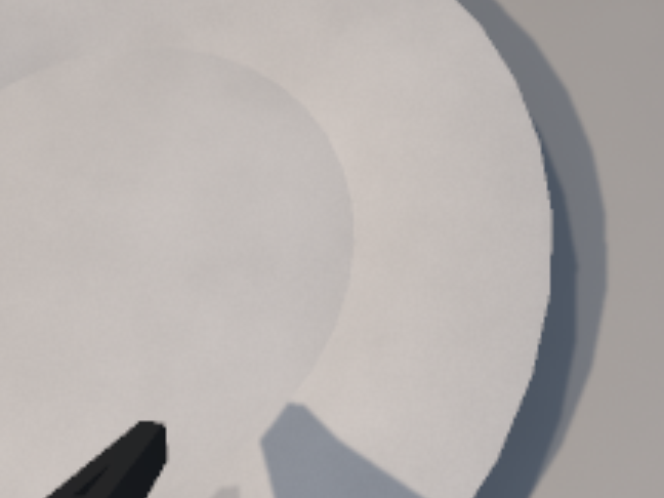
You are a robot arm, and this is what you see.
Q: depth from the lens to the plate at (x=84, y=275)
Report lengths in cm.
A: 19.1
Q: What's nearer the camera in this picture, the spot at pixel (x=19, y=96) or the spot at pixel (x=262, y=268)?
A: spot at pixel (x=262, y=268)
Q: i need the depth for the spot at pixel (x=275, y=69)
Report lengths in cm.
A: 20.3
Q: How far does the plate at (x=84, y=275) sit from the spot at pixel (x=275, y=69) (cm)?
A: 6.4
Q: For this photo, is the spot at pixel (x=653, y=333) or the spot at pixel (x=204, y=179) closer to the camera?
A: spot at pixel (x=653, y=333)
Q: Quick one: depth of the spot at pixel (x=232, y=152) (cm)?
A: 19.7
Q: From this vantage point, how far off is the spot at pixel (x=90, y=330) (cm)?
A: 18.5
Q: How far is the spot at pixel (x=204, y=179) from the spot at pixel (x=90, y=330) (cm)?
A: 4.0
